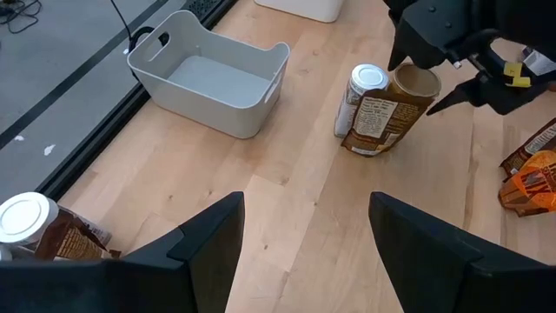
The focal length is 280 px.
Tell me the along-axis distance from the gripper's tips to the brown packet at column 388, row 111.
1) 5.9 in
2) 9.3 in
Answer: 2
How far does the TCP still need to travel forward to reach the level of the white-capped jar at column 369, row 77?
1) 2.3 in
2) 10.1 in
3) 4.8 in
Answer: 2
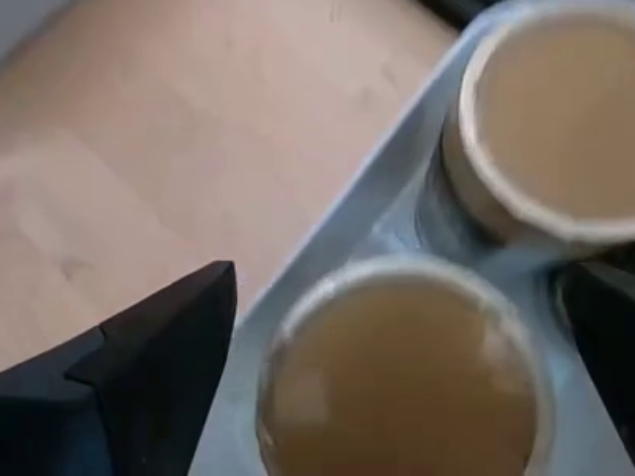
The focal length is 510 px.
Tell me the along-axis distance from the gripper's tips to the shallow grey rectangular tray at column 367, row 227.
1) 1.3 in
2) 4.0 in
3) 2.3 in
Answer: 2
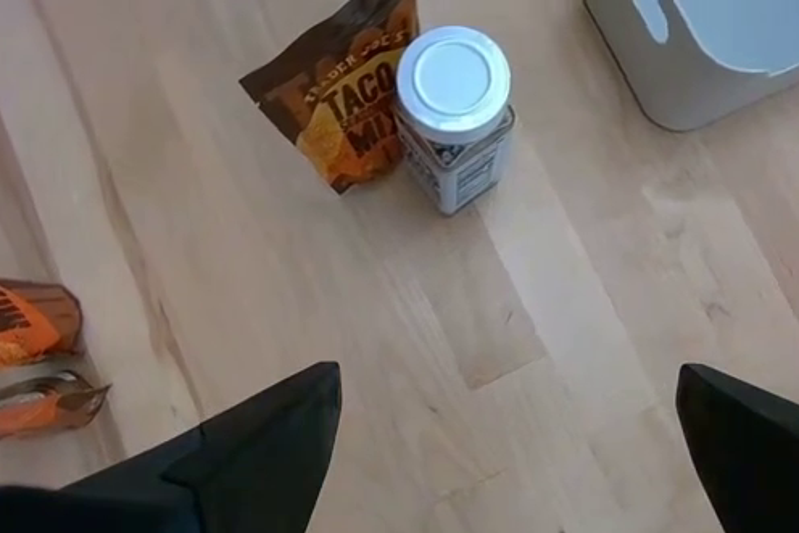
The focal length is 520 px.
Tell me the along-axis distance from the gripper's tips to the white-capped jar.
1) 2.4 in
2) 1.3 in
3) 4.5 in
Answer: 3
